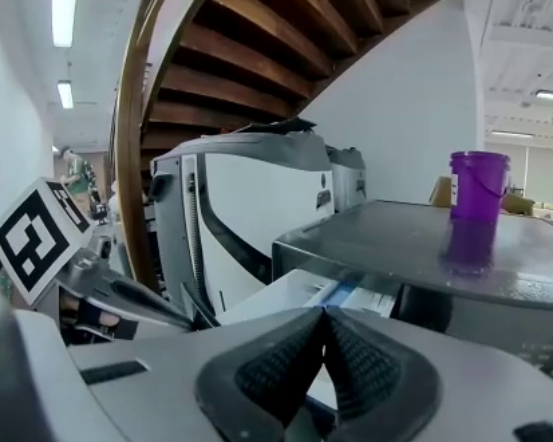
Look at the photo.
larger camera distance pixel (431, 176) or pixel (173, 224): pixel (431, 176)
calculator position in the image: can't see any calculator
can see the purple cup: yes
d(pixel (263, 102), pixel (407, 115)) (inches): 47
